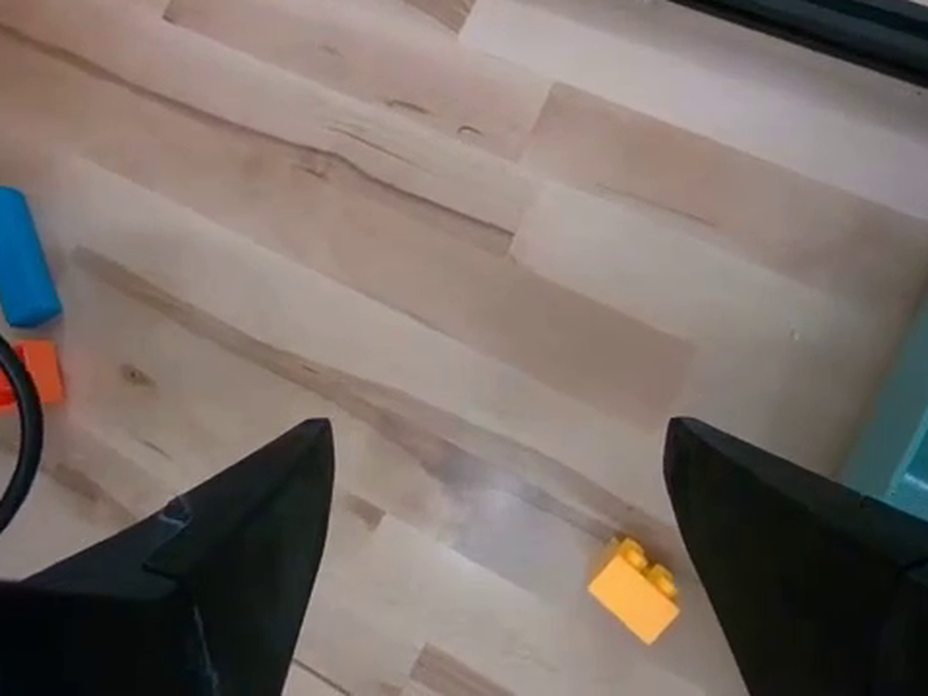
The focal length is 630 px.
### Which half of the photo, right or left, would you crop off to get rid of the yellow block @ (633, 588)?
right

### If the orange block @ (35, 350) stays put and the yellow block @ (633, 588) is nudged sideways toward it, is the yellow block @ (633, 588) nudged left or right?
left

